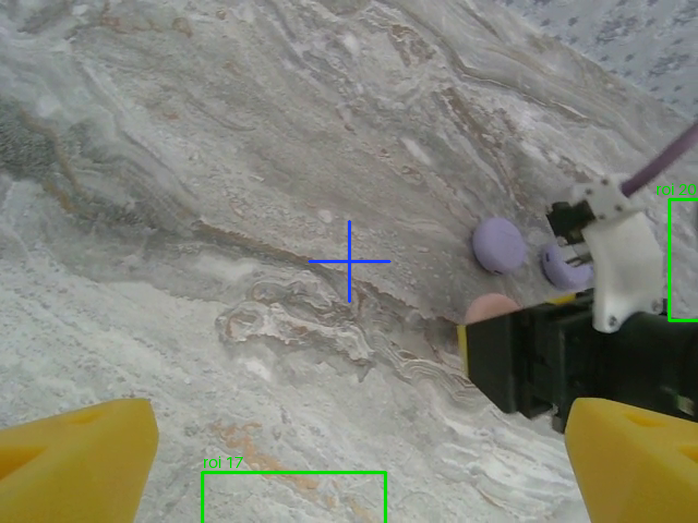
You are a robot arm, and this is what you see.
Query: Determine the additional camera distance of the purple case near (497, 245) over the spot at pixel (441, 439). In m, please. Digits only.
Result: 0.056
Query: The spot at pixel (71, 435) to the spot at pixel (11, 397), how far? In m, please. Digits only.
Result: 0.175
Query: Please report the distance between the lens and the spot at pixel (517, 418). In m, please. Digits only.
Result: 0.331
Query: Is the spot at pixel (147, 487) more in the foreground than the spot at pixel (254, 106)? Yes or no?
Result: yes
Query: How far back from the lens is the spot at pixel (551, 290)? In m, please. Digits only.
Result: 0.394
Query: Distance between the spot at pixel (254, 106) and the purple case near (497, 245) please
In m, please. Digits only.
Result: 0.219
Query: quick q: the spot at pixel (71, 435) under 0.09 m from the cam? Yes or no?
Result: yes
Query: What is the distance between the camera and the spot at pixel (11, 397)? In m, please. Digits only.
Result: 0.199
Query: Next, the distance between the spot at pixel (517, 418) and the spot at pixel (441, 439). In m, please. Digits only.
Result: 0.076
